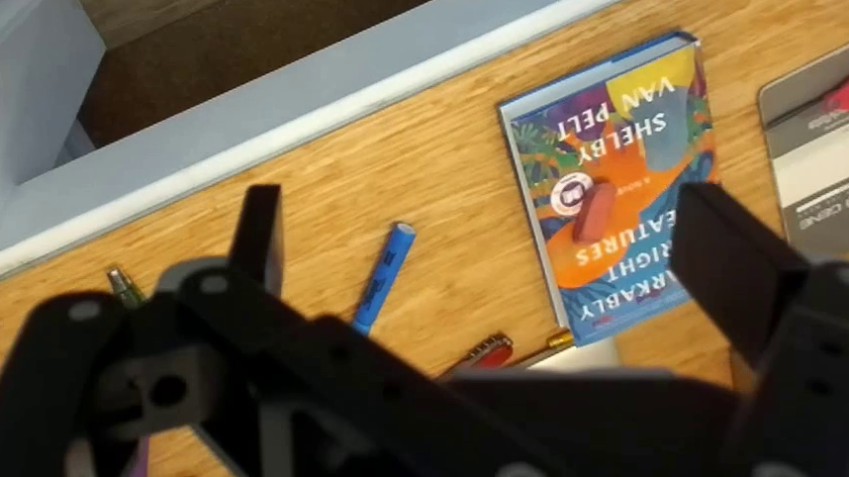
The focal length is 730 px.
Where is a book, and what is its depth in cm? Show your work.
Pixel: (611, 127)
Edge pixels: (528, 217), (714, 165)
Apparent size = √((714 − 528)² + (217 − 165)²) = 193 px
True size ≈ 16.2 cm
Distance = focal length × true size / apparent size = 730 × 16.2 / 193 = 61.3 cm
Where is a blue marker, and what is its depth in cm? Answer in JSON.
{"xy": [400, 240], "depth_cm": 58.9}
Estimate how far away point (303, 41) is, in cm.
133.7
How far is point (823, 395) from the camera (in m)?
0.08
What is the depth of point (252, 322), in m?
0.11
